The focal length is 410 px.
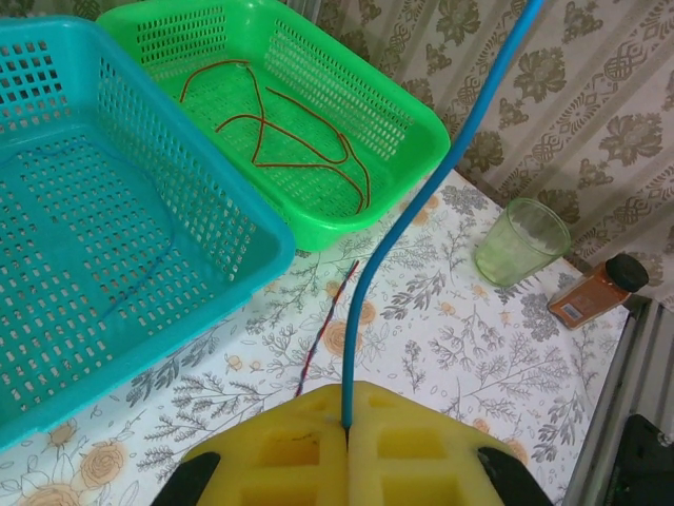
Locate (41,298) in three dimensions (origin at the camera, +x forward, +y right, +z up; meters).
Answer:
(0.346, -0.255, -0.038)

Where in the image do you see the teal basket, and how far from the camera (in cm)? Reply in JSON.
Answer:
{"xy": [264, 237], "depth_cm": 33.6}

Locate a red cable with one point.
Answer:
(318, 115)

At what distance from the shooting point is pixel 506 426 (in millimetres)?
411

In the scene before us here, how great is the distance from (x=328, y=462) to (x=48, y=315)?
371mm

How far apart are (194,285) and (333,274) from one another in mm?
146

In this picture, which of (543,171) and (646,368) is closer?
(646,368)

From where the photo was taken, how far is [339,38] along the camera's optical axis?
2.329ft

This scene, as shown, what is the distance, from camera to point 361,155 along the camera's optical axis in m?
0.571

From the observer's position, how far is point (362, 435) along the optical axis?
0.069 m

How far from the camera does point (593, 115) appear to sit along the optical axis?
526mm

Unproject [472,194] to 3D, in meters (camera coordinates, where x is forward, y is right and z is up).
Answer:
(0.609, 0.196, 0.088)

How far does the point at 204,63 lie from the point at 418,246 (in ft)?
1.281

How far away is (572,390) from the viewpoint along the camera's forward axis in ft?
1.512

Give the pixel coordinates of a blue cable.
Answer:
[422, 199]

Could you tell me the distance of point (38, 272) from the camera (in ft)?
1.173

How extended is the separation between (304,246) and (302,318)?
0.076 meters

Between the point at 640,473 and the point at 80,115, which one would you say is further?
the point at 80,115

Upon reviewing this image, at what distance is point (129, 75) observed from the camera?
0.384 meters

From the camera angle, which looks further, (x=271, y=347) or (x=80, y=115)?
(x=80, y=115)
